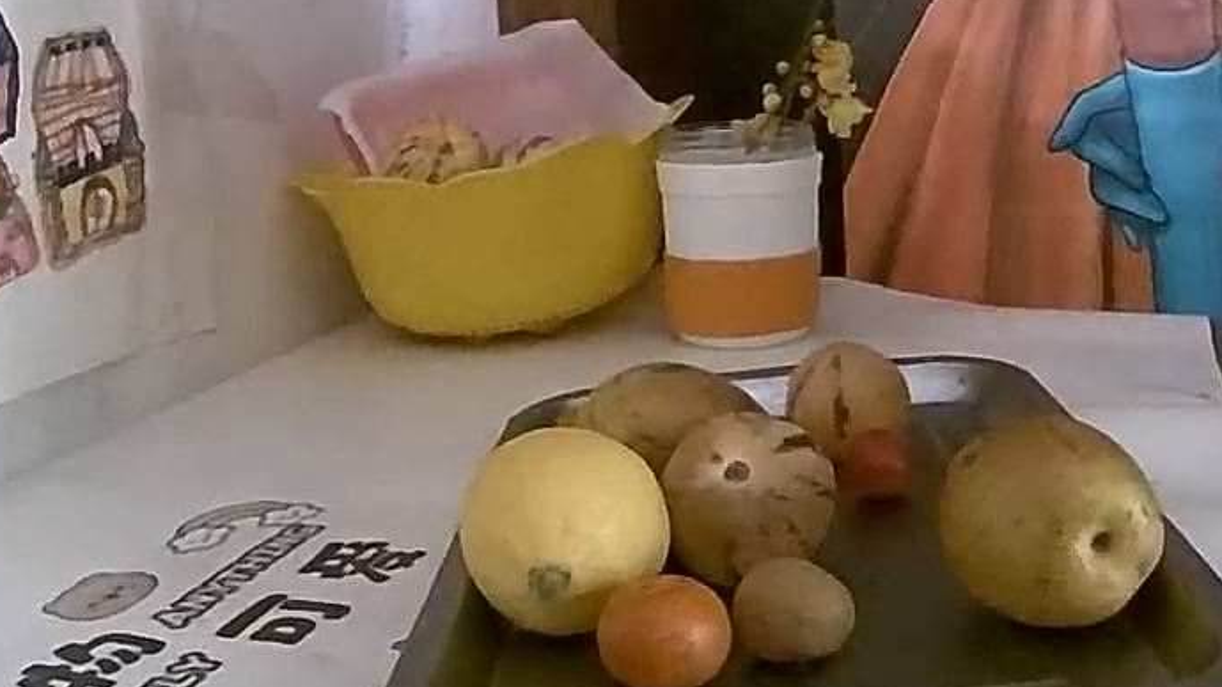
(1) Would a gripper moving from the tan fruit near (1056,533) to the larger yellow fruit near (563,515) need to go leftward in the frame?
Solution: yes
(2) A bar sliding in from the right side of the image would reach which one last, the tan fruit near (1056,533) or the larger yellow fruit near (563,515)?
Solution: the larger yellow fruit
